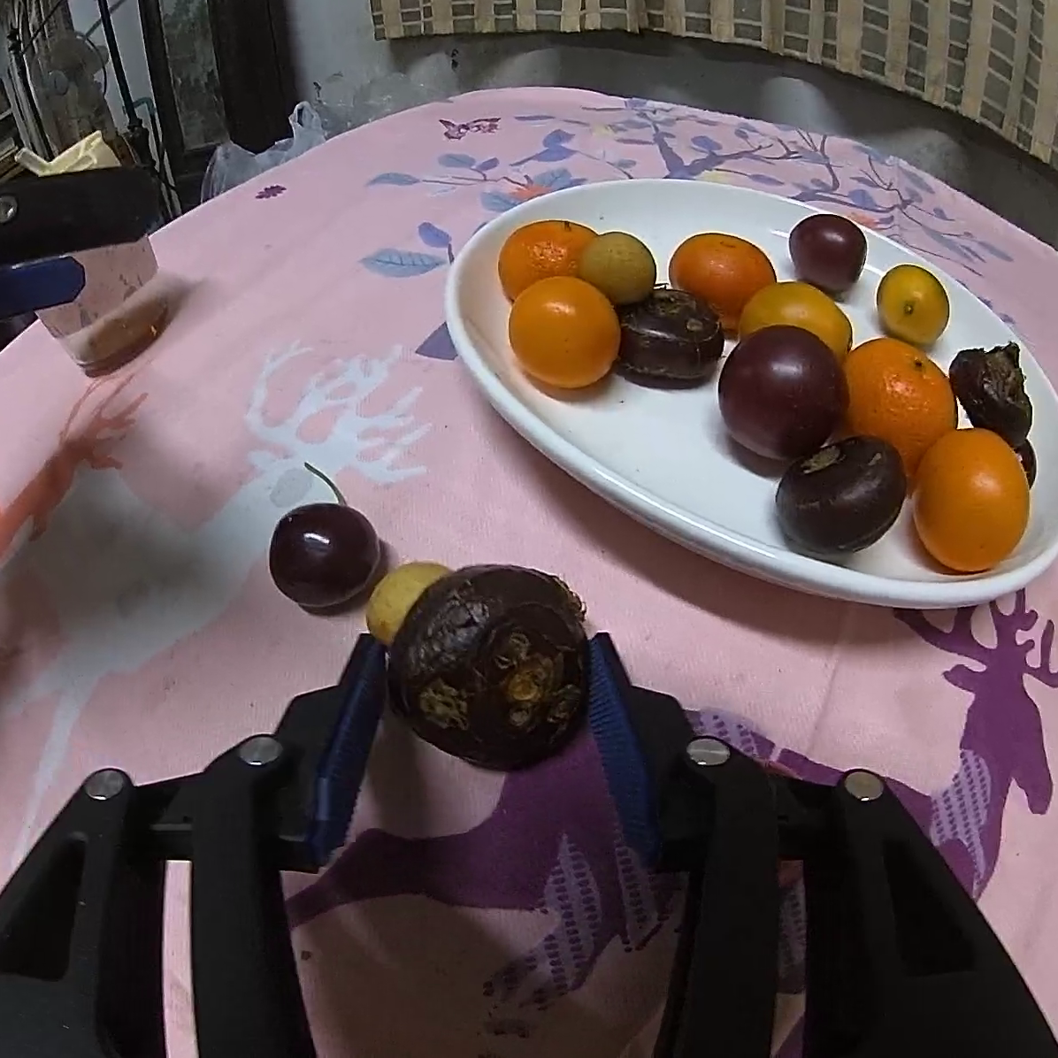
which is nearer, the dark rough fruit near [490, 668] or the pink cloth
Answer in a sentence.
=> The dark rough fruit is nearer.
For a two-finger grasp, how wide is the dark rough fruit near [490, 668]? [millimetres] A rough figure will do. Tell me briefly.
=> The dark rough fruit near [490, 668]: about 42 millimetres.
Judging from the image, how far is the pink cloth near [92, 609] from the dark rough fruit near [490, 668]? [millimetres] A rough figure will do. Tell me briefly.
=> roughly 143 millimetres
